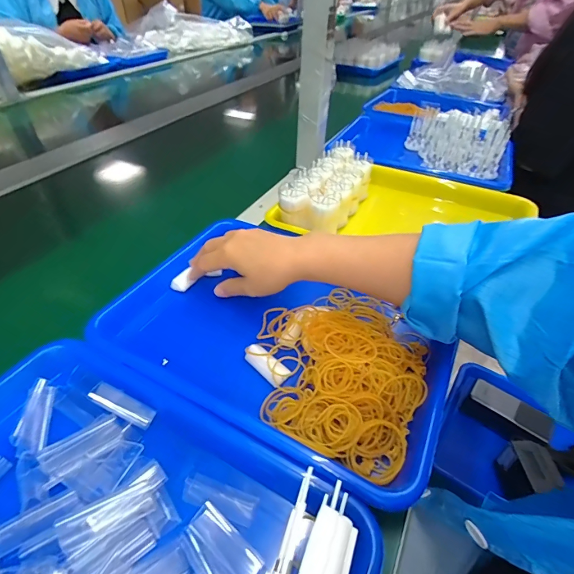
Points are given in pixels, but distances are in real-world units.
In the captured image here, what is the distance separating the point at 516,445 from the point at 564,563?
0.382m

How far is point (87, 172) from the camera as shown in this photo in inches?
46.81

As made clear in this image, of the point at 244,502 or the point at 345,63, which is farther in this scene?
the point at 345,63

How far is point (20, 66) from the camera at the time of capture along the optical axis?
1.010 metres

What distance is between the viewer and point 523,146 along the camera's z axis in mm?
937

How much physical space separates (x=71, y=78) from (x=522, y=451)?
4.882 ft

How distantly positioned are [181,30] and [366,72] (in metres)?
0.902

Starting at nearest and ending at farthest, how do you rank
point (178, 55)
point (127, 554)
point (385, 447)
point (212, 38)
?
1. point (127, 554)
2. point (385, 447)
3. point (178, 55)
4. point (212, 38)

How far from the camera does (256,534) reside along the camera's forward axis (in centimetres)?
25.0

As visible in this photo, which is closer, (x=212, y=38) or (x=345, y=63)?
(x=345, y=63)

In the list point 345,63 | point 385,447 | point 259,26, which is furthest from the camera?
point 259,26

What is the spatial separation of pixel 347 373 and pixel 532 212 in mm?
427

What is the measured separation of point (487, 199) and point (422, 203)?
0.094 m

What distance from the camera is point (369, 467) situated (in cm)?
27.5

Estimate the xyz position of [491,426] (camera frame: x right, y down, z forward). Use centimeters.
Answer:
(34.8, 23.7, 61.4)

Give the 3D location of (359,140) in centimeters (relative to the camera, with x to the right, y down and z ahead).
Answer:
(16.7, -34.1, 83.7)

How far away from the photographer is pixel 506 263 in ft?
0.865

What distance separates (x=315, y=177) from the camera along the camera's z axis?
1.609 ft

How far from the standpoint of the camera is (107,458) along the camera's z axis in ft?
0.932

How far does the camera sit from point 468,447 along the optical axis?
62.5 centimetres

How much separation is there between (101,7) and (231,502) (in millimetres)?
1942

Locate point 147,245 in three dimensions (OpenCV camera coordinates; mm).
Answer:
(-567, -168, 1465)

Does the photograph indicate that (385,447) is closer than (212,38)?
Yes
